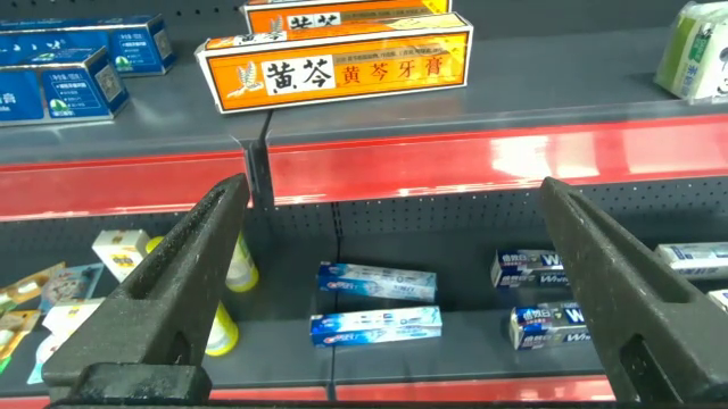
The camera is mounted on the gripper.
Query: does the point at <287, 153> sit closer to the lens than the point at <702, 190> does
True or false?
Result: True
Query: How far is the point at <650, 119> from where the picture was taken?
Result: Around 24.2 centimetres
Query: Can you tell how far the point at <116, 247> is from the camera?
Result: Around 56.1 centimetres
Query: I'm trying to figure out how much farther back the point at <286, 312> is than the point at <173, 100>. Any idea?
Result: Around 27.1 centimetres
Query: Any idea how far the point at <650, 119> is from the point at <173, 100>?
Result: Around 37.9 centimetres
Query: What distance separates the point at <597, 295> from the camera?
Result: Around 9.5 centimetres
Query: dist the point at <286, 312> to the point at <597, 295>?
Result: Around 56.8 centimetres
